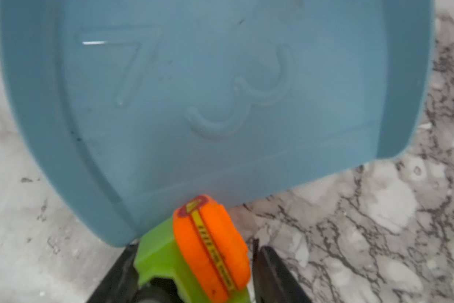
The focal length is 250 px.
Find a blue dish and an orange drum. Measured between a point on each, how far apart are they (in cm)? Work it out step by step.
Blue dish: pixel (216, 25), depth ≈ 9.4 cm
Orange drum: pixel (211, 244), depth ≈ 7.5 cm
Difference in the image plane ≈ 6.9 cm
Depth difference = 9.4 - 7.5 = 1.9 cm
Total distance = √(difference in the image plane² + depth difference²) = √(6.9² + 1.9²) = 7.2 cm
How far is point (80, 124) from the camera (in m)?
0.092
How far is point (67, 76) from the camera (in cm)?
9.0
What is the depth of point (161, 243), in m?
0.078
